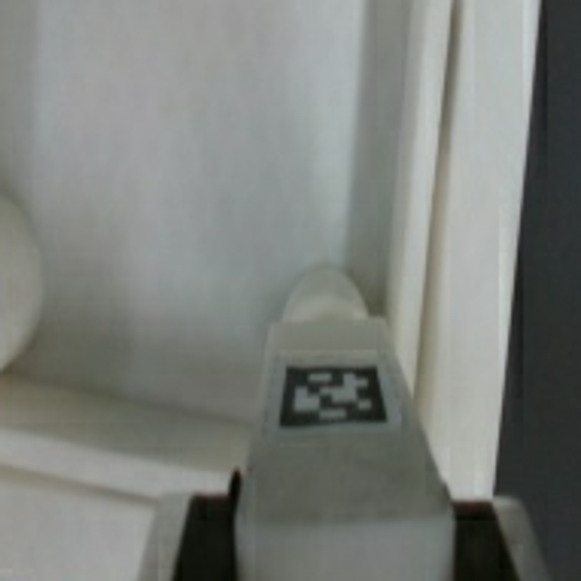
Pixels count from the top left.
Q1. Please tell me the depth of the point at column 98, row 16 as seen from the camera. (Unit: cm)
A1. 15.6cm.

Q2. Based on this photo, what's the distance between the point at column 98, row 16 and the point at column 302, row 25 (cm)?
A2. 6.5cm.

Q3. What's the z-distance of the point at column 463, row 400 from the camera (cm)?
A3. 13.6cm.

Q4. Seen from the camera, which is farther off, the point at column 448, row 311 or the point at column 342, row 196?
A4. The point at column 342, row 196.

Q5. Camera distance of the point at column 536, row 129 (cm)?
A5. 15.6cm.

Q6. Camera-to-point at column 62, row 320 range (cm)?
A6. 16.3cm.

